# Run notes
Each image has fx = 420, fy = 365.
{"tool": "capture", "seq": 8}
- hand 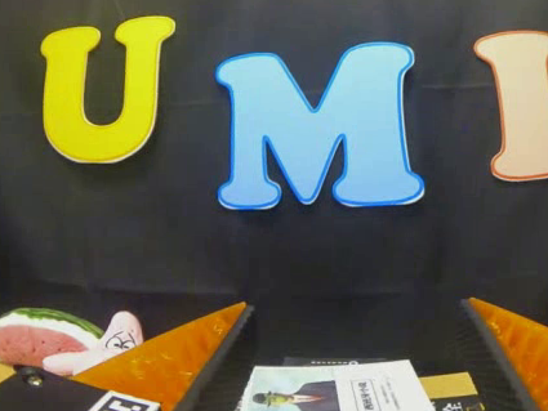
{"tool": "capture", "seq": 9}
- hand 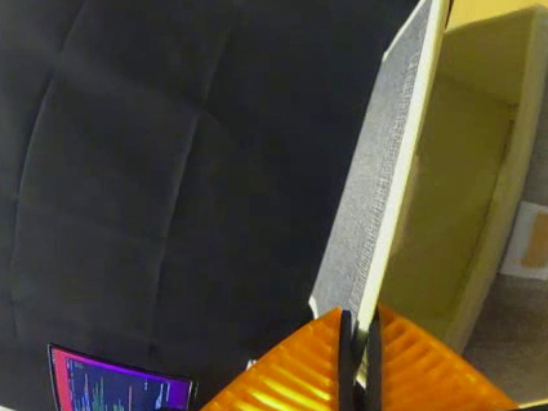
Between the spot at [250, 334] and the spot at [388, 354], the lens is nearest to the spot at [388, 354].
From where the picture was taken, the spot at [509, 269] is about 16cm away.
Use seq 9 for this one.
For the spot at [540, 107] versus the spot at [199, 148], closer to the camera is the spot at [540, 107].
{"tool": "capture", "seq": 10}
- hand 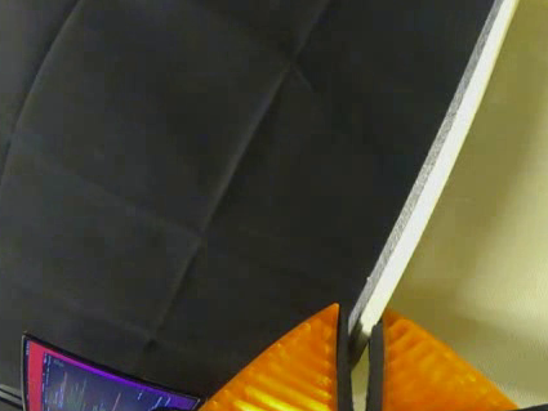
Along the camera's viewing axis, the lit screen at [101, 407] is 64cm out.
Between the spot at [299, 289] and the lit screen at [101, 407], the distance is 47cm.
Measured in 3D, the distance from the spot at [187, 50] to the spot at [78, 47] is 17cm.
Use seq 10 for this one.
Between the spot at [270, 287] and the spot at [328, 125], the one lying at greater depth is the spot at [270, 287].
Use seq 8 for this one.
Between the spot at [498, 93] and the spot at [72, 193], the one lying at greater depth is the spot at [72, 193].
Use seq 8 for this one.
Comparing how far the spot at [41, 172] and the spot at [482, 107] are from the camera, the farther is the spot at [41, 172].
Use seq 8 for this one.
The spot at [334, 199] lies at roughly 71cm from the camera.
